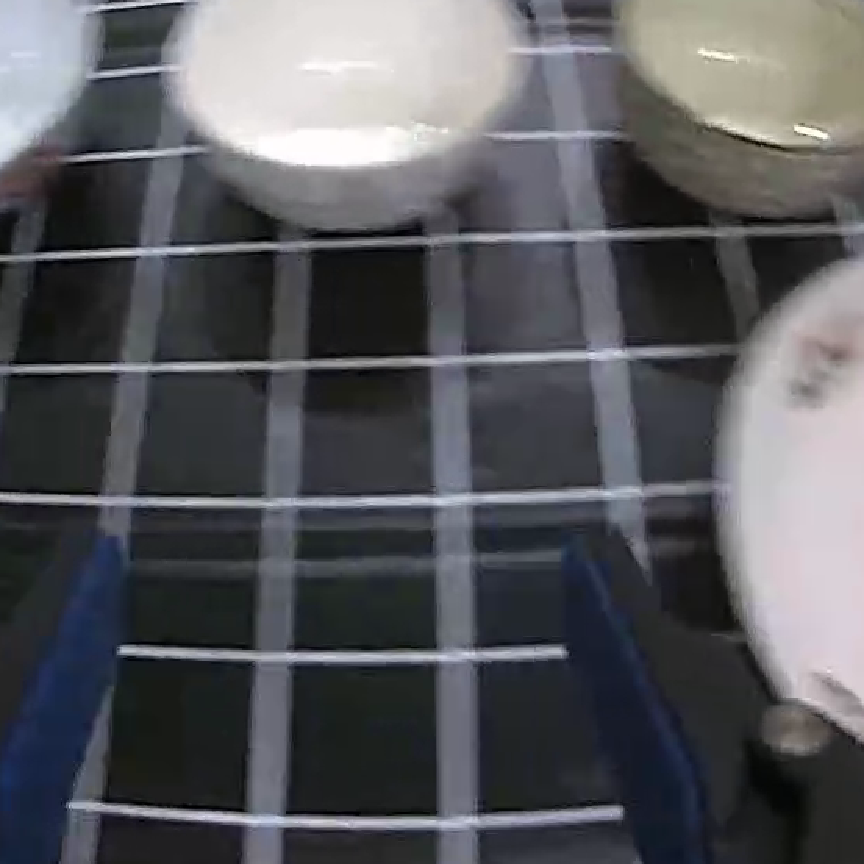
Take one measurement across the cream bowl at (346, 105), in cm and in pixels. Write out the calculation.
True size ≈ 11.2 cm
Edges: (164, 86), (522, 86)
Size in the image = 522 - 164 = 358 px
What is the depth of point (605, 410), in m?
0.285
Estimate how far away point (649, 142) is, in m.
0.299
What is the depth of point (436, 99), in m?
0.338
